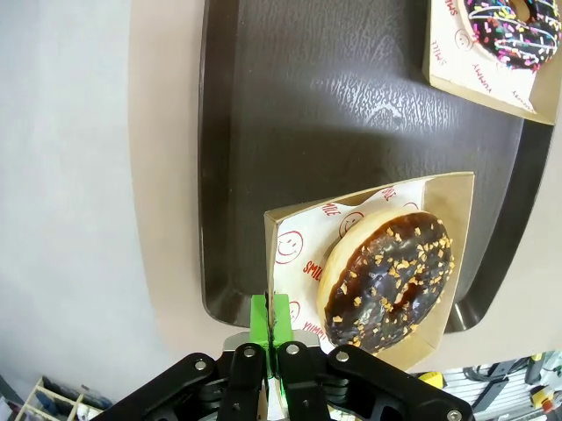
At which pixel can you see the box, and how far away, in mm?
[456, 189], 170 mm

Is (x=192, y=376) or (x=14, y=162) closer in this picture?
(x=192, y=376)

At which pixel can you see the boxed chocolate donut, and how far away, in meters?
[389,279], 0.151 meters

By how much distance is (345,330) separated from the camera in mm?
151

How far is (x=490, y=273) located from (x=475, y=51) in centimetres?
20.9

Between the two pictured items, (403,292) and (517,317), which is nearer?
(403,292)

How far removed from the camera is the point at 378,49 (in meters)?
0.202

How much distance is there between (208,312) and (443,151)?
245 mm

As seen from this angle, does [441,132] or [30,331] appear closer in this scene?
[441,132]

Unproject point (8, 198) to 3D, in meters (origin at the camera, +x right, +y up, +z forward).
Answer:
(-1.455, 0.085, 1.248)

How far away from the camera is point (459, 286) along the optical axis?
0.945ft

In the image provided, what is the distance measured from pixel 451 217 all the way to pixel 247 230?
163mm

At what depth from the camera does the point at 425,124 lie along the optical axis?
8.72 inches

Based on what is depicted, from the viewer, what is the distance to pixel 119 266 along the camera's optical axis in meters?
1.386

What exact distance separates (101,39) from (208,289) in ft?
3.786

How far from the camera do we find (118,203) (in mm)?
1236

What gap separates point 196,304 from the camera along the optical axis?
311 mm

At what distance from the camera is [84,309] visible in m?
1.547

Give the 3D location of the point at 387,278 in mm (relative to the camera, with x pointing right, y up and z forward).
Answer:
(53, -32, 150)
